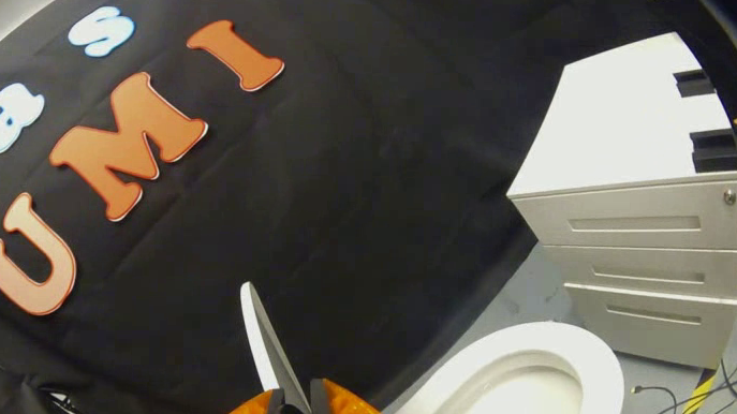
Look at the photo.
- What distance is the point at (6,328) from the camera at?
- 61.4 cm
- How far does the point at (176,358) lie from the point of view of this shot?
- 86.8 cm
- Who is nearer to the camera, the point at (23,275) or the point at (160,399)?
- The point at (23,275)
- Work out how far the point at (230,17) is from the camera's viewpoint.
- 97.3 cm
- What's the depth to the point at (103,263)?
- 77.4 cm
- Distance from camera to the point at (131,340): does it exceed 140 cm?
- No
